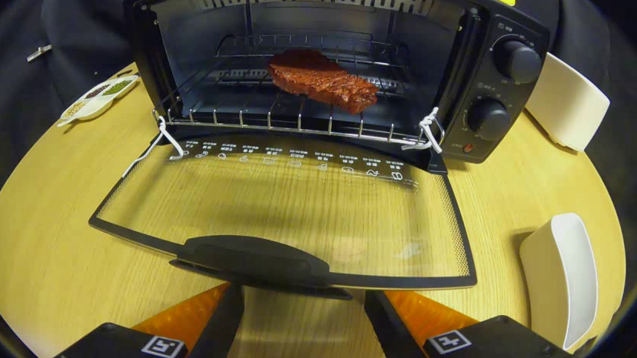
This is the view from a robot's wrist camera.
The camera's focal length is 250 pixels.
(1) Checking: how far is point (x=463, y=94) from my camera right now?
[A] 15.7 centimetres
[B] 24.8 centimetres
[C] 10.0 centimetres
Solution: A
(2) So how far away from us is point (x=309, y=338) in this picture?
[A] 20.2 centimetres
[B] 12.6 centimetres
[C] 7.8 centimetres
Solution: B
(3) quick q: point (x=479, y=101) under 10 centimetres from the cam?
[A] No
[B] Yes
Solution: A
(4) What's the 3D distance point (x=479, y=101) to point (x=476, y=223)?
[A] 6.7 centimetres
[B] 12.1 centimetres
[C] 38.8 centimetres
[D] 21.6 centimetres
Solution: B
